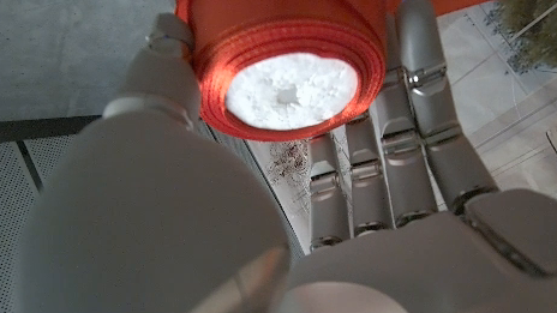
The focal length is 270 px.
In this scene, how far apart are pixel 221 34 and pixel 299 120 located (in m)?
0.043

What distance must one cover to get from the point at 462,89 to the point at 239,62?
0.450 m

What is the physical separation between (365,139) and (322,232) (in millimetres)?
45

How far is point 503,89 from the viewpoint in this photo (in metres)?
0.369

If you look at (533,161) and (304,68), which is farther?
(533,161)

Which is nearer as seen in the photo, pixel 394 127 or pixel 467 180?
pixel 467 180

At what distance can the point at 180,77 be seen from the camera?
8.3cm

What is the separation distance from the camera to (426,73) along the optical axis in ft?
0.310

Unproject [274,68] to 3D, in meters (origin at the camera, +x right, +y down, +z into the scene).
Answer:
(-0.001, -0.027, 0.092)

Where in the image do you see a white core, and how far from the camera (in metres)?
(291, 91), 0.100 metres

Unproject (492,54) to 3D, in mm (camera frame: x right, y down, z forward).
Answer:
(327, -143, 375)

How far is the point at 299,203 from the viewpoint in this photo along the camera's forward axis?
0.655m

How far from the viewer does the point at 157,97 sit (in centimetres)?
7.7

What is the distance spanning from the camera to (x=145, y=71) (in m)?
0.081

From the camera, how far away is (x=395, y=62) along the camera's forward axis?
10.7 cm

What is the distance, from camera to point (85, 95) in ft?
3.924
